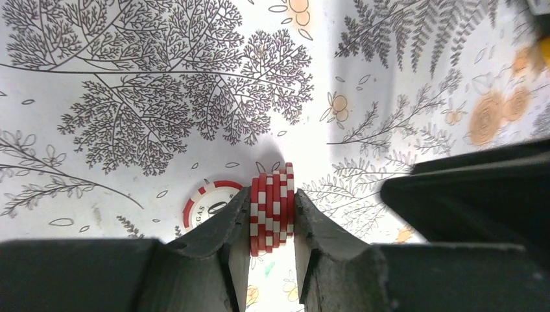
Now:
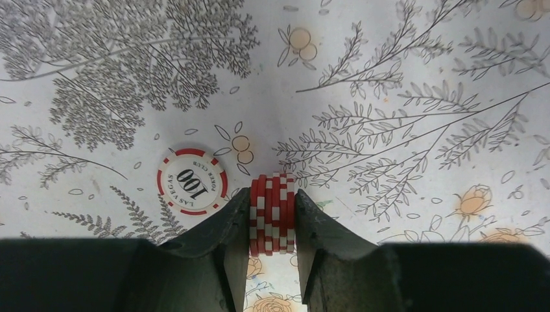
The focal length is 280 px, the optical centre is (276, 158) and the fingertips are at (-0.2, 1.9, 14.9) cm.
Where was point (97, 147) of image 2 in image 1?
[116, 170]
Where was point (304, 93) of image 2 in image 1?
[331, 145]
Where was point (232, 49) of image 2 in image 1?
[290, 98]
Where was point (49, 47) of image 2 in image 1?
[94, 44]
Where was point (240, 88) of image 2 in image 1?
[286, 133]
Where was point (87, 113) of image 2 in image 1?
[118, 129]
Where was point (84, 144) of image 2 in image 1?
[99, 164]
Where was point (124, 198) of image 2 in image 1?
[132, 231]
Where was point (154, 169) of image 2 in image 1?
[180, 200]
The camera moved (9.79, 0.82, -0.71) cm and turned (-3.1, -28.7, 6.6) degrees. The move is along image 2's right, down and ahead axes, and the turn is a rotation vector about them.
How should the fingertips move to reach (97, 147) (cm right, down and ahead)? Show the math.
Match in image 1: (116, 170)
Lens distortion: small
With the camera's turn undone = (116, 170) rotated by (3.1, 28.7, -6.6) degrees = (272, 162)
Disparity in x = 272 - 97 = 175 px
Pixels from centre = 272 - 276 = -4 px
Depth = (focal length × move right - pixels from centre × move ahead) / disparity = (280 × 9.79 - (-4) × (-0.71)) / 175 = (2741.2 - 2.84) / 175 = 2738.36 / 175 = 15.6 cm
Right of the camera = (x - centre x) × depth / focal length = (97 - 276) × 15.6 / 280 = -10.0 cm
Down from the camera = (y - centre y) × depth / focal length = (147 - 158) × 15.6 / 280 = -0.6 cm
Offset = (right, down, depth) - fingertips = (-10.0, -0.6, 15.6) - (-0.2, 1.9, 14.9) = (-9.8, -2.5, 0.7) cm
Between the fingers? no
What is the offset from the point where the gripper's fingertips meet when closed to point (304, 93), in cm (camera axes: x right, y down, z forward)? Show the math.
Match in image 1: (331, 145)
Lens distortion: small
With the camera's turn undone = (331, 145) rotated by (3.1, 28.7, -6.6) degrees = (506, 106)
Disparity in x = 506 - 304 = 202 px
Pixels from centre = 506 - 276 = 230 px
Depth = (focal length × move right - pixels from centre × move ahead) / disparity = (280 × 9.79 - 230 × (-0.71)) / 202 = (2741.2 - (-163.3)) / 202 = 2904.5 / 202 = 14.4 cm
Right of the camera = (x - centre x) × depth / focal length = (304 - 276) × 14.4 / 280 = 1.4 cm
Down from the camera = (y - centre y) × depth / focal length = (93 - 158) × 14.4 / 280 = -3.3 cm
Offset = (right, down, depth) - fingertips = (1.4, -3.3, 14.4) - (-0.2, 1.9, 14.9) = (1.6, -5.2, -0.5) cm
Between the fingers? no
